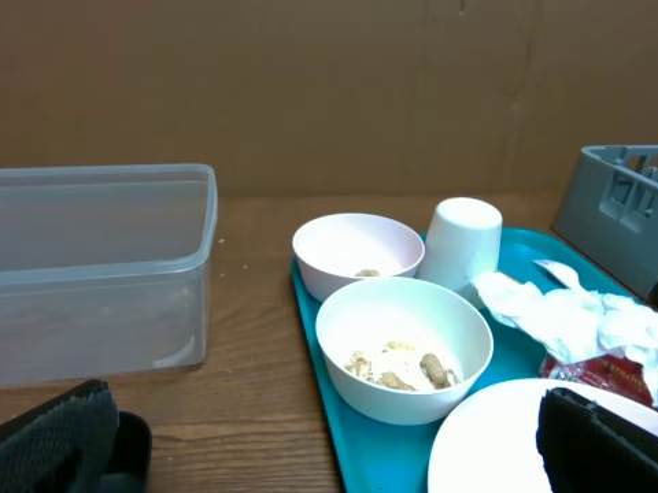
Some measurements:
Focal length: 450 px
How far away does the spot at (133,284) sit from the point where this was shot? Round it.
Approximately 27cm.
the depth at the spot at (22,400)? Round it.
Roughly 30cm from the viewpoint.
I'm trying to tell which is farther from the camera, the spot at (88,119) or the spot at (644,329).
I'd go with the spot at (88,119).
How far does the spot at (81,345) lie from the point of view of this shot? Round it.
The spot at (81,345) sits about 30cm away.
